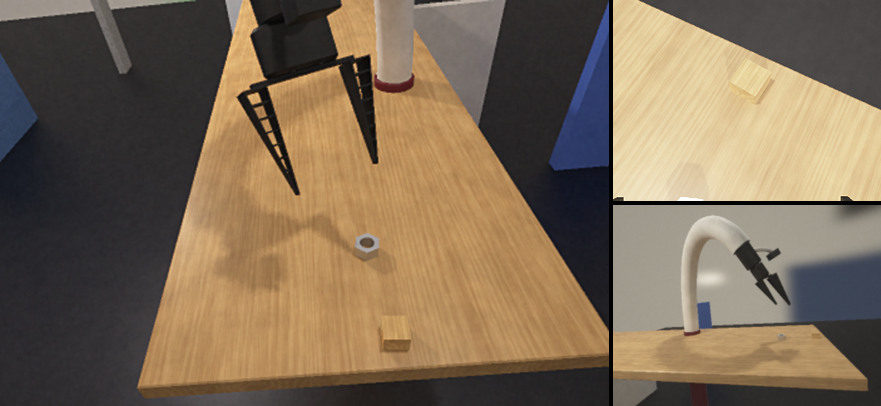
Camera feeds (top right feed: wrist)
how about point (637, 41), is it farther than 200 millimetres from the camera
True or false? True
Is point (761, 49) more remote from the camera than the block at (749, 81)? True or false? True
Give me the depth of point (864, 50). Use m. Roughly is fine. 1.32 metres
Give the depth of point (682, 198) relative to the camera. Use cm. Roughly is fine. 29 centimetres
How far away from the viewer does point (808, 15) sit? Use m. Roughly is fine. 1.39 metres
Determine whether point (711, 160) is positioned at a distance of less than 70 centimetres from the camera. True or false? True
